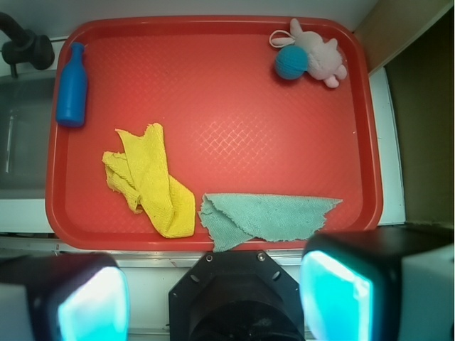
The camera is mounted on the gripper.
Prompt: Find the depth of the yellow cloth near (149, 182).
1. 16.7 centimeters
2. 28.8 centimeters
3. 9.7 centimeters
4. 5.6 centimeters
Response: 2

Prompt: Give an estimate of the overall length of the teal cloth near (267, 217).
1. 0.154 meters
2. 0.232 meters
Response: 1

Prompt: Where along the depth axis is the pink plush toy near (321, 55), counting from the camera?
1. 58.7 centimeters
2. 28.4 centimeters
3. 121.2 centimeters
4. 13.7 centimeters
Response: 2

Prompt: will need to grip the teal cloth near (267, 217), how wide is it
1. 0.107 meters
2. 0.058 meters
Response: 2

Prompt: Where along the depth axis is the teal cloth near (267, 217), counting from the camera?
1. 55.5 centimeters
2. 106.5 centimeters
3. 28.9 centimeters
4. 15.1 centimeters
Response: 3

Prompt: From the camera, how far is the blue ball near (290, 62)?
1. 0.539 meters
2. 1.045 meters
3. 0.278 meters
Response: 3

